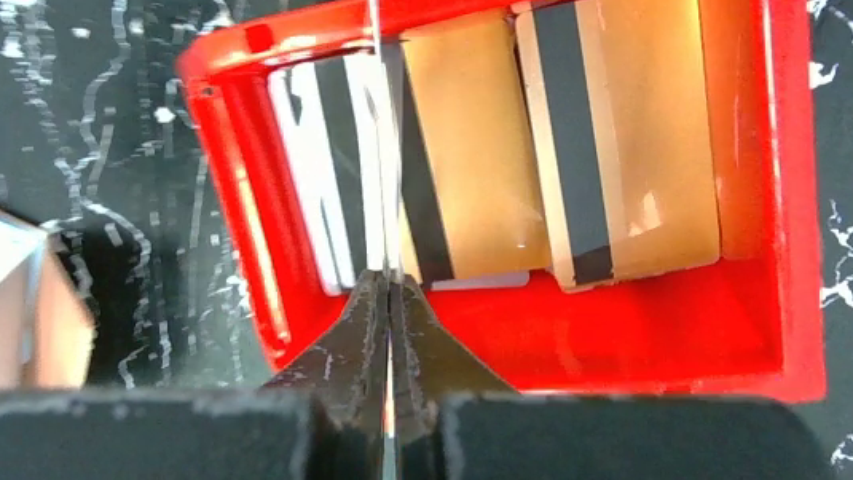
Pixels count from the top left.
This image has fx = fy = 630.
For the red tray seen at (731, 326) to come early in a sideways sweep across the picture, which side should the sweep start on, left or right?
Answer:
right
If I pad the canvas so the gold credit card seen at (613, 59) ends up centred, which side needs no padding, right or left?
Answer:
left
Turning the image 90 degrees counterclockwise, in which half would the red tray seen at (731, 326) land, bottom or top?
Answer:
top
